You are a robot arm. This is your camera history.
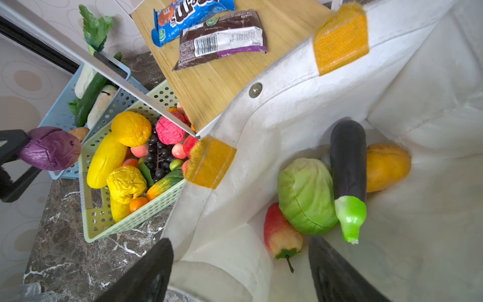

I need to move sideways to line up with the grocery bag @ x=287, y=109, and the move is 5 cm to the right.
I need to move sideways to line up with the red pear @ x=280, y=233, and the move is 6 cm to the right.
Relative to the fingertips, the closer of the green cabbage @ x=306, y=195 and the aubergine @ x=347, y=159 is the green cabbage.
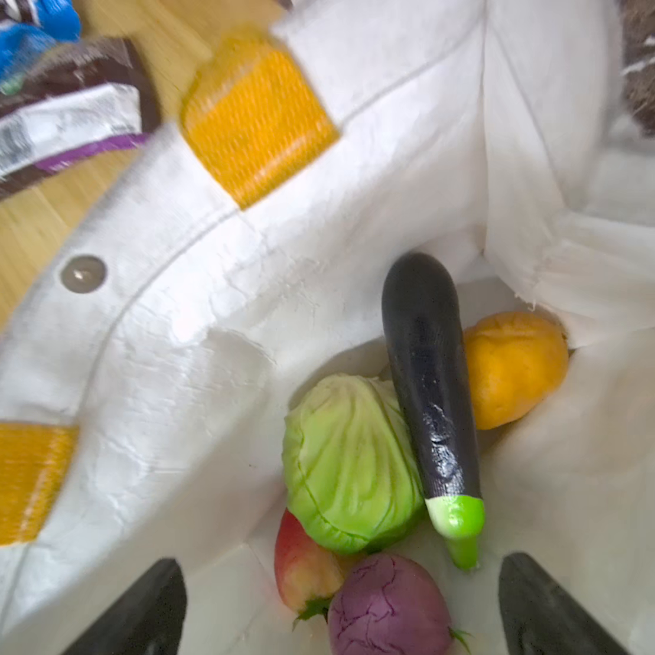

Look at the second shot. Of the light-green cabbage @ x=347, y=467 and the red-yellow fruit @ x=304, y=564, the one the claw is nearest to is the light-green cabbage.
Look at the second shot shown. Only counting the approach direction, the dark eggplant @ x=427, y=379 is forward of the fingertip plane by 12 cm.
